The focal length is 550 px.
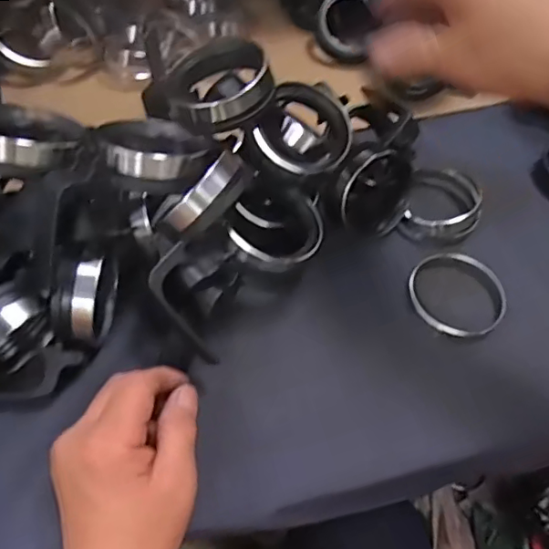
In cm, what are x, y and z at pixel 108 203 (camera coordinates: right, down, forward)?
(-10.3, -4.4, 33.7)

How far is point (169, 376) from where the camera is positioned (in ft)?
1.034

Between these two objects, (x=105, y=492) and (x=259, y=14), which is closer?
(x=105, y=492)

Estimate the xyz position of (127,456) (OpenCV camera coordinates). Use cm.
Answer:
(-7.4, 9.1, 27.3)

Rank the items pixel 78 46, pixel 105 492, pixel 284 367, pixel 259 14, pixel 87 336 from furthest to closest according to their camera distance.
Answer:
pixel 259 14
pixel 78 46
pixel 284 367
pixel 87 336
pixel 105 492

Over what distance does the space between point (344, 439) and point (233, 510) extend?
3.34 inches

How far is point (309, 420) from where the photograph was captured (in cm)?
36.3

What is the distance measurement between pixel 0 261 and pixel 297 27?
1.384 feet

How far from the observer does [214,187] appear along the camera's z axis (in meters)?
0.332

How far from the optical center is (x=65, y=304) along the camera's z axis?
0.328m

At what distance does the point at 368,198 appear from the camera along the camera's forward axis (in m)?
0.464

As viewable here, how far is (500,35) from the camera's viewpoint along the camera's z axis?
24.3 cm

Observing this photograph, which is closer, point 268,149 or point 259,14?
point 268,149

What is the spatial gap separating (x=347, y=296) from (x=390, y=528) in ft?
0.651

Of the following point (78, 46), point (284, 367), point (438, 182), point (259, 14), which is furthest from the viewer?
point (259, 14)

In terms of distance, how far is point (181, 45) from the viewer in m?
0.564

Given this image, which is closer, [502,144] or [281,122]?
[281,122]

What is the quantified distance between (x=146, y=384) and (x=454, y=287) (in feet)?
0.781

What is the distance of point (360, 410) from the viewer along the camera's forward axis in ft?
1.207

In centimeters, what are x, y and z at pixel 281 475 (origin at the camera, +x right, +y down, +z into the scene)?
(0.4, 12.8, 34.7)

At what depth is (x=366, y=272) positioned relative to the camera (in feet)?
1.367

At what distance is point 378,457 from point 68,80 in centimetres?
43.4

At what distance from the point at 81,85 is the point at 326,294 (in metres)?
0.321
